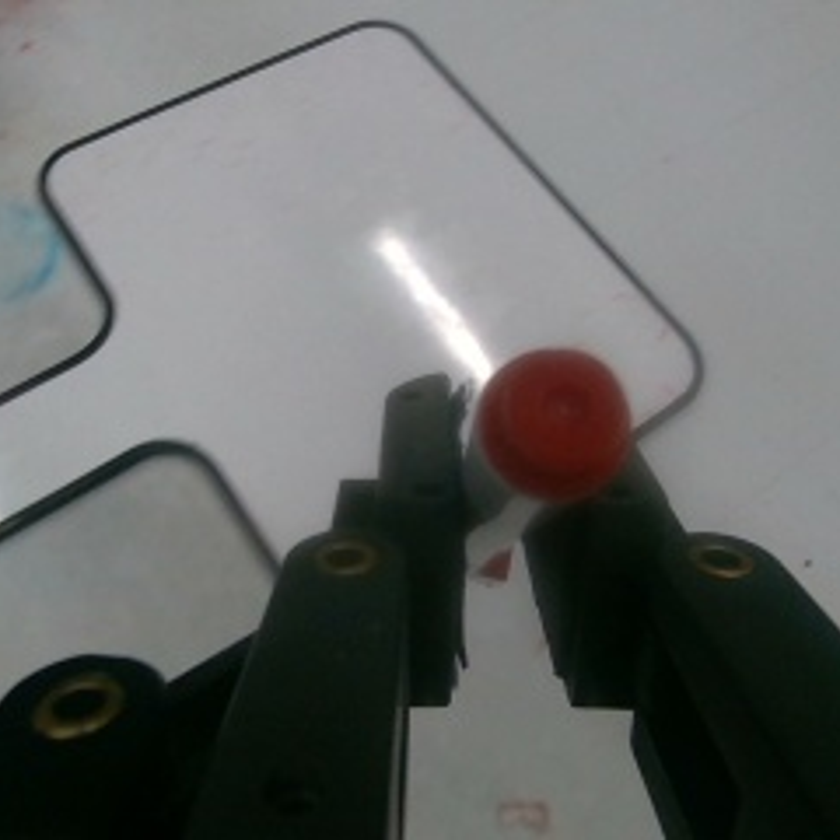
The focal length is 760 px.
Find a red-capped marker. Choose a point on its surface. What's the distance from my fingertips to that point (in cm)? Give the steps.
Where the fingertips would meet: at (489, 464), depth ≈ 11.2 cm
Red-capped marker: at (551, 428), depth ≈ 7.1 cm
Ahead = object depth - fingertip depth = 7.1 - 11.2 = -4.1 cm
Right of the fingertips ≈ 0.3 cm
Down from the fingertips ≈ -0.6 cm
Total distance = sqrt(ahead^2 + right^2 + down^2) = sqrt((-4.1)^2 + 0.3^2 + (-0.6)^2) = 4.2 cm
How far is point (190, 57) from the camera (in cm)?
30.2
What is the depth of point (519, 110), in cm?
30.6
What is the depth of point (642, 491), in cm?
8.2
